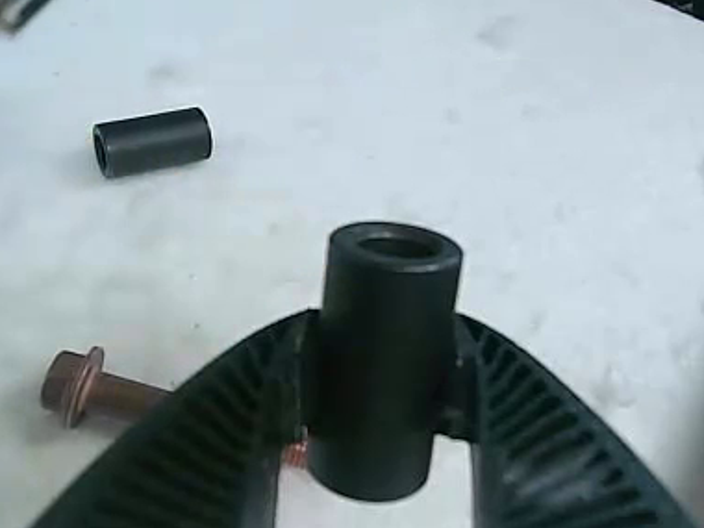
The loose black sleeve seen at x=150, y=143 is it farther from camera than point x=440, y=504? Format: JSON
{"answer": true}
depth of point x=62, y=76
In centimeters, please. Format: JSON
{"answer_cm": 30.2}
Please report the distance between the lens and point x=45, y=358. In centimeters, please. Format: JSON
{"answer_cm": 22.9}
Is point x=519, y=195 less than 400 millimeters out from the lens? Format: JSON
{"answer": true}
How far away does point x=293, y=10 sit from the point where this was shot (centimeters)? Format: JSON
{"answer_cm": 35.2}
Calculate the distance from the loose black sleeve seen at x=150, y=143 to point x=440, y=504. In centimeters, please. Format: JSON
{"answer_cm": 13.7}
